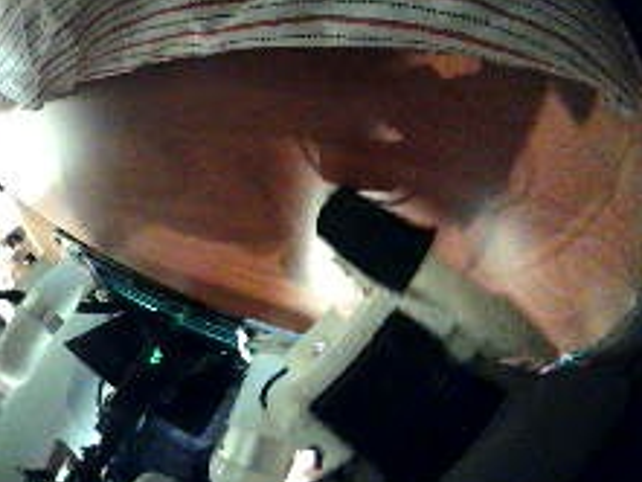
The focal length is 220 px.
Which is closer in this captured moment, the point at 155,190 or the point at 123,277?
the point at 155,190

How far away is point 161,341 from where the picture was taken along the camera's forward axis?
1.143ft

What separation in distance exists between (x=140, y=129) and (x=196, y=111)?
0.03m

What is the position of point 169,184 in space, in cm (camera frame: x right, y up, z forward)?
(-6.5, 2.4, 7.9)

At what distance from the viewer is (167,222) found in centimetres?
9.5

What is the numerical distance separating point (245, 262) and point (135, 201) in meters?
0.07

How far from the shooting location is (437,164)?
0.209 ft

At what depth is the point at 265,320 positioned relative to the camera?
14.0cm

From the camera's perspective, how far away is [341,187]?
7.2cm

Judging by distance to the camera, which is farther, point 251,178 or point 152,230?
point 152,230

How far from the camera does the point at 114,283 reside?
0.30 metres

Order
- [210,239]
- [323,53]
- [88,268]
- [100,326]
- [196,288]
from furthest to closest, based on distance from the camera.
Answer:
[100,326] → [88,268] → [196,288] → [210,239] → [323,53]

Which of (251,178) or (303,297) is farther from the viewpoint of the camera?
(303,297)

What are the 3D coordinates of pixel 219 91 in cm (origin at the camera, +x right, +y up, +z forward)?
(-3.0, 4.7, 5.3)

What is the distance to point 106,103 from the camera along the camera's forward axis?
0.05m

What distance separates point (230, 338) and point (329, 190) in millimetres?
332

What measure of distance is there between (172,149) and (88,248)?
0.39m

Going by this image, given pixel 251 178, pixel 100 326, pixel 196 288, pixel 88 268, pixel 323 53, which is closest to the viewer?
pixel 323 53

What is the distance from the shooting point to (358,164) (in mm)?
67

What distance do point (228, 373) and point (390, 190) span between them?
47.5 cm

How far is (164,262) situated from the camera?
119 millimetres

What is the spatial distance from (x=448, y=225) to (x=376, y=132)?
43 mm

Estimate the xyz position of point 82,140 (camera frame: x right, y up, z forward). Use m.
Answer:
(-0.126, 0.052, 0.065)
